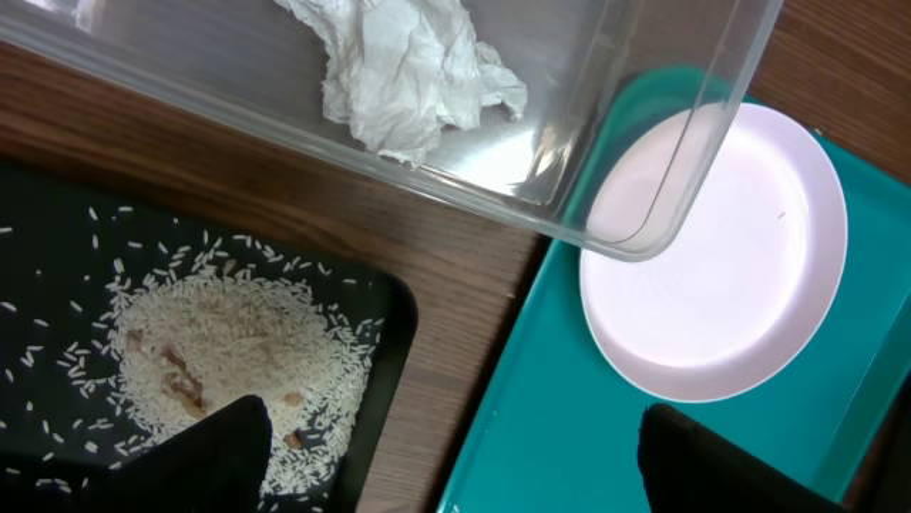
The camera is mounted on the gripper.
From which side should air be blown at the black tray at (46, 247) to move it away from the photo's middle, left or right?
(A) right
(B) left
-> (A)
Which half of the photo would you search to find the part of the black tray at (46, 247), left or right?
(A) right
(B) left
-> (B)
